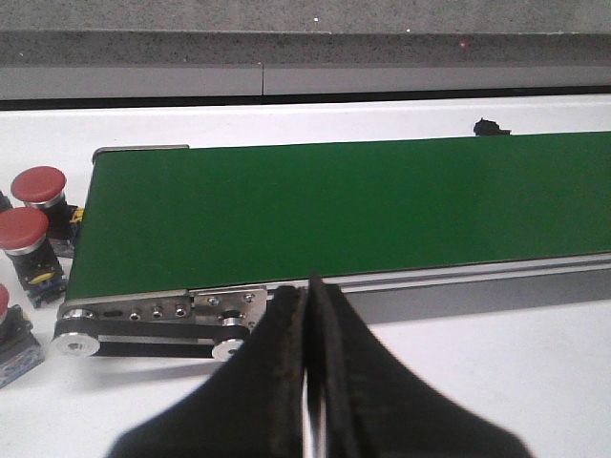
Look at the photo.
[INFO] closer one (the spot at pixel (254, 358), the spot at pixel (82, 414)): the spot at pixel (254, 358)
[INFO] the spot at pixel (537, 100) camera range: 65 centimetres
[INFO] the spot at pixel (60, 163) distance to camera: 48 centimetres
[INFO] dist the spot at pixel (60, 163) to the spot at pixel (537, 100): 60 centimetres
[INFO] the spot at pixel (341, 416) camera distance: 7 centimetres
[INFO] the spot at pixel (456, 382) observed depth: 35 centimetres
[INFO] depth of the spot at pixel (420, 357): 37 centimetres
